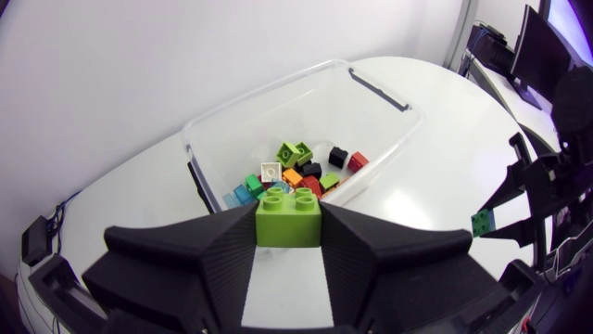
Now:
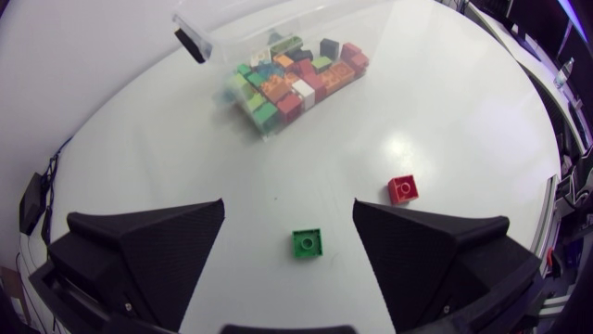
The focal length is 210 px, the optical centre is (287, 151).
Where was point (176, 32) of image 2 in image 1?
[189, 166]
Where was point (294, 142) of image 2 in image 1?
[299, 258]
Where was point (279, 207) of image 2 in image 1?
[284, 312]
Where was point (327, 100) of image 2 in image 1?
hidden
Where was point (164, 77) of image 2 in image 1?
[172, 160]
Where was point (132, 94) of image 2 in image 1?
[139, 169]
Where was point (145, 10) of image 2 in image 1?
[151, 84]
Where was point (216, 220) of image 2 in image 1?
on the gripper
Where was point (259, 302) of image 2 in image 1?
out of view
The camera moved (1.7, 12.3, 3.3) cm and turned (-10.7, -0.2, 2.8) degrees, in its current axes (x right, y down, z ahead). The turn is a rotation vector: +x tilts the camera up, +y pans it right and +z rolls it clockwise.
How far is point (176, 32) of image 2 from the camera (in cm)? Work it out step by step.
Same point in image 1: (189, 166)
Lens distortion: too large to triangulate
Depth by eye ≈ 19.8 cm
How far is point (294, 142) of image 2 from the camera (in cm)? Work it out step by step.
Same point in image 1: (299, 258)
Lens distortion: too large to triangulate
Depth by eye ≈ 29.5 cm
